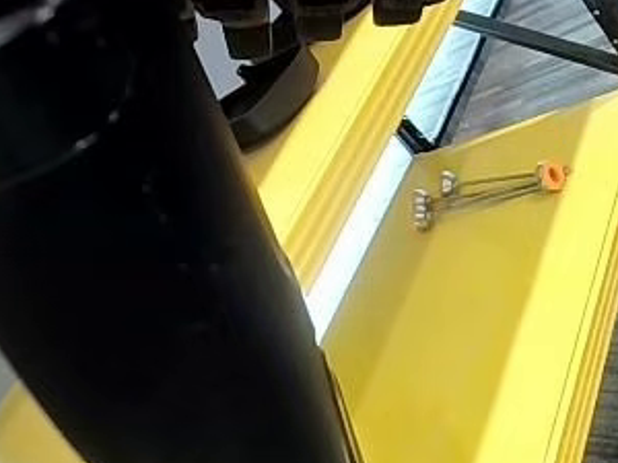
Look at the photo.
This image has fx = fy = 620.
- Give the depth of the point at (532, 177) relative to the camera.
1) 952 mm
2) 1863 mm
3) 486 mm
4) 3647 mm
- 1
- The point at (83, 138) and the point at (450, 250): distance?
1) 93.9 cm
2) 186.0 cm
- 1
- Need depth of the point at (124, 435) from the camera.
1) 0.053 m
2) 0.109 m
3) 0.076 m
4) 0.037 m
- 3
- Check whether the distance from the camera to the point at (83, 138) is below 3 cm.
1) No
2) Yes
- 1
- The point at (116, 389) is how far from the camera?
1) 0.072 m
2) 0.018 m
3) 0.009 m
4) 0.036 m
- 1
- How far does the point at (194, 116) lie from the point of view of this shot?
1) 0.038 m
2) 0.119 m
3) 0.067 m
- 3
